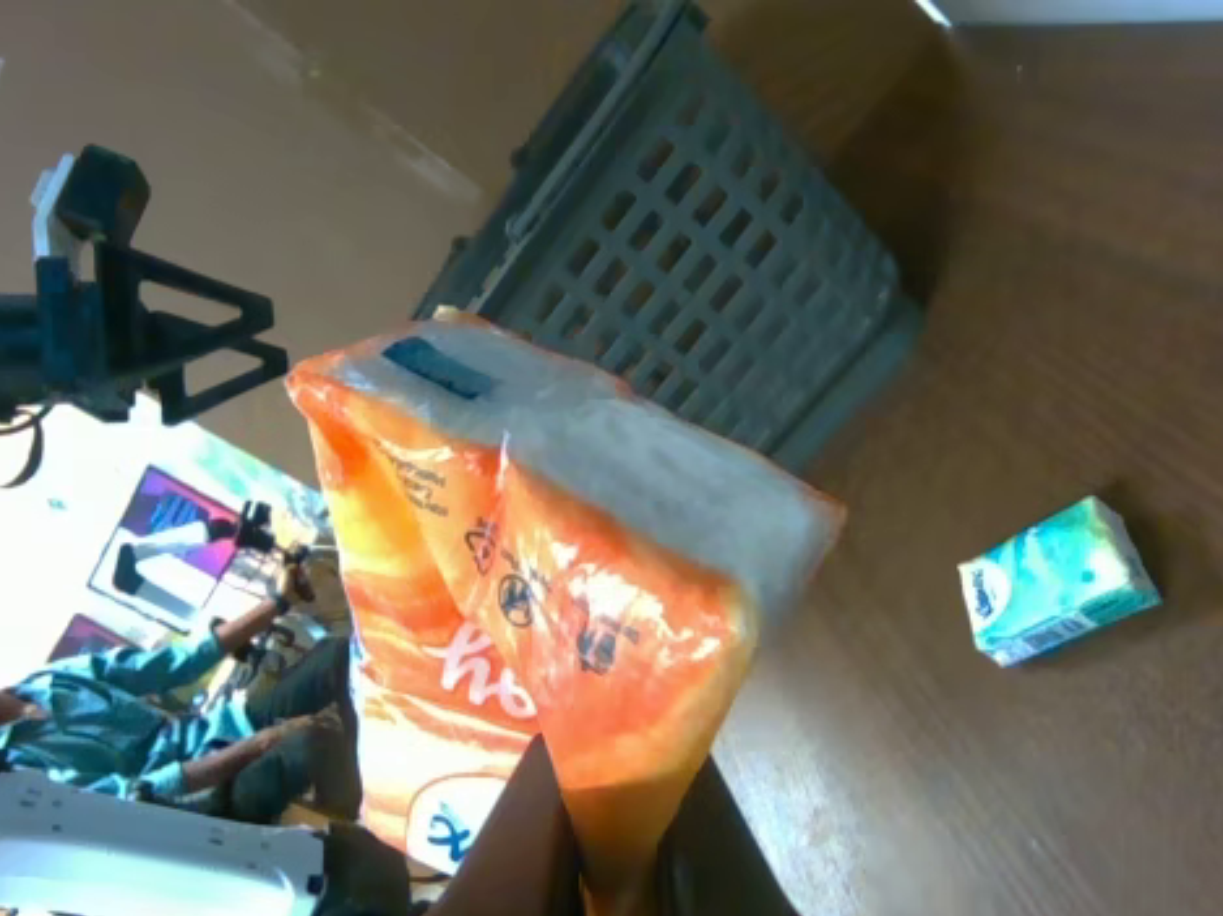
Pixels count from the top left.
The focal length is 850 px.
At its longest, the green packet at (x=1060, y=583) measures roughly 7.6 centimeters.
To grasp the green packet at (x=1060, y=583), the gripper must open about 5.1 centimeters.
The green packet at (x=1060, y=583) appears at a camera distance of 37.5 centimeters.
